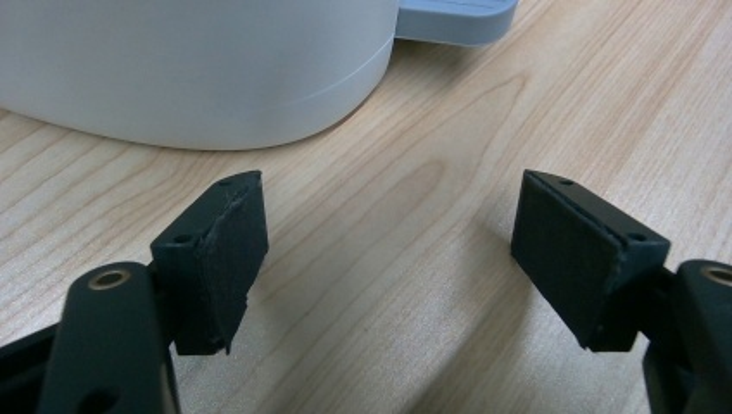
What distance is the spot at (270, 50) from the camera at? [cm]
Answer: 8.5 centimeters
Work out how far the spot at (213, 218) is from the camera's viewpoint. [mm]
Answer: 71 millimeters
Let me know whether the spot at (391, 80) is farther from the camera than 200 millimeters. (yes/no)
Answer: no
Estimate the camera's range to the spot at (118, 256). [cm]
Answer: 10.3 centimeters
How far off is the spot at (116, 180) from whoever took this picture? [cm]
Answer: 11.3 centimeters
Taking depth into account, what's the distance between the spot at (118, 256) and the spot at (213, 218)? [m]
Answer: 0.052 meters
